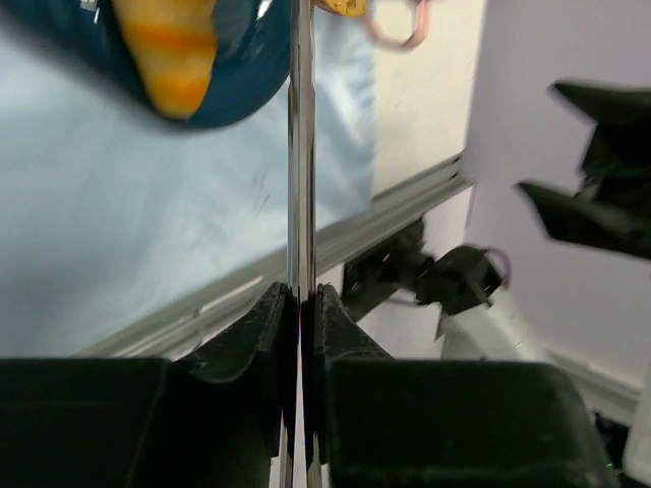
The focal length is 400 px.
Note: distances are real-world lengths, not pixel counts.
the spot at 255,16 to the spot at 57,139 dist ... 6.0 inches
the spot at 345,92 camera range ... 15.4 inches
farther of the spot at 99,327 and the spot at 47,82 ... The spot at 99,327
depth reading for the spot at 324,188 ... 16.4 inches
distance to the spot at 255,16 minus distance to the spot at 130,37 ... 2.5 inches
Euclidean the spot at 99,327–the spot at 47,82 ... 6.2 inches
distance between the spot at 324,188 and the spot at 345,92 ... 3.8 inches
